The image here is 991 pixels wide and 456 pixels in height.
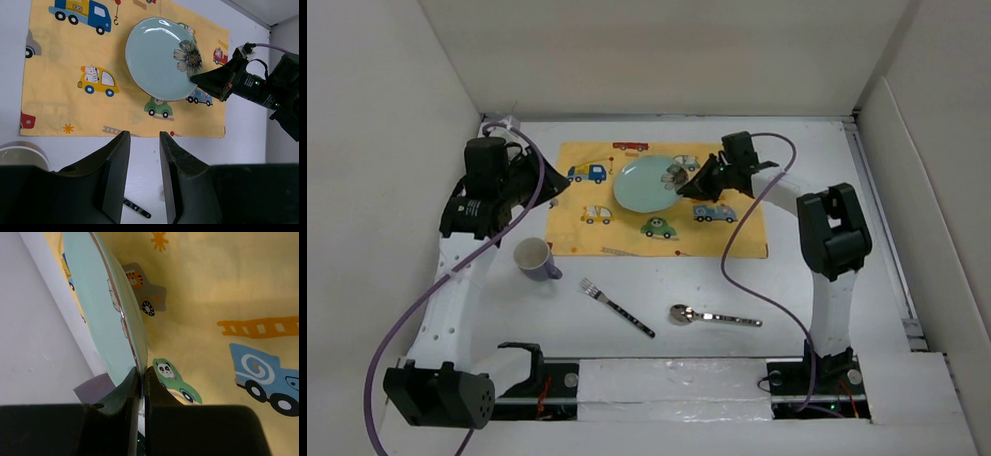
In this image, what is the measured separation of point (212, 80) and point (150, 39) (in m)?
0.174

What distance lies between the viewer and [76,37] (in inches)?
14.13

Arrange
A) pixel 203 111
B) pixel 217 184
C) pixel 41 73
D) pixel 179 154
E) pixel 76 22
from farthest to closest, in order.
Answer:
pixel 203 111, pixel 76 22, pixel 41 73, pixel 179 154, pixel 217 184

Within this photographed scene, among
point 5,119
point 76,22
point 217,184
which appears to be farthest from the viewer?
point 76,22

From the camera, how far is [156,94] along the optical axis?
41.2 cm

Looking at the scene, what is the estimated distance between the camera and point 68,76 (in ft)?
1.157

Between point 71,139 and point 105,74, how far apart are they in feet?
0.495

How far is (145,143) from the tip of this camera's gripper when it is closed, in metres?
0.306

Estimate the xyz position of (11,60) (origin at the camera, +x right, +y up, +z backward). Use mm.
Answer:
(-236, 92, -305)

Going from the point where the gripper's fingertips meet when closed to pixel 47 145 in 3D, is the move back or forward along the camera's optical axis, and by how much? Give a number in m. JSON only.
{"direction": "forward", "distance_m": 0.187}

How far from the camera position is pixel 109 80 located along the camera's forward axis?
397mm

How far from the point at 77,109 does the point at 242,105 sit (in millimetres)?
578

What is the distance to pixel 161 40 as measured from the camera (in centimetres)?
43.6

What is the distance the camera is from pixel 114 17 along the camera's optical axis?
0.401 meters

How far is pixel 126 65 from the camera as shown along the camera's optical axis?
0.417 m

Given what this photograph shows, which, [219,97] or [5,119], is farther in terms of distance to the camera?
[219,97]

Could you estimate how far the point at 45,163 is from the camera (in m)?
0.249

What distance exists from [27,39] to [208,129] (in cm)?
50.4

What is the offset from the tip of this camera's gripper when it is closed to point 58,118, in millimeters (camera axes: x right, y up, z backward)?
(-170, 9, -195)

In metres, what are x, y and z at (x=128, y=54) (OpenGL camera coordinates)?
(-0.048, 0.129, -0.389)

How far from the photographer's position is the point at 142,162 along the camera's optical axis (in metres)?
0.447

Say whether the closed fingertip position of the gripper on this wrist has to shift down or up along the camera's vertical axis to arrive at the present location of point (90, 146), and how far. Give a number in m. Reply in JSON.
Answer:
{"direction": "down", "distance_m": 0.050}

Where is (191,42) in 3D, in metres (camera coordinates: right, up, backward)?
(0.102, 0.180, -0.456)

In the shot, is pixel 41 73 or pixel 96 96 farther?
pixel 96 96

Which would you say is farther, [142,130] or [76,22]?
[142,130]

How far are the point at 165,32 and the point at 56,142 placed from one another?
0.344 m

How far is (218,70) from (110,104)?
266mm
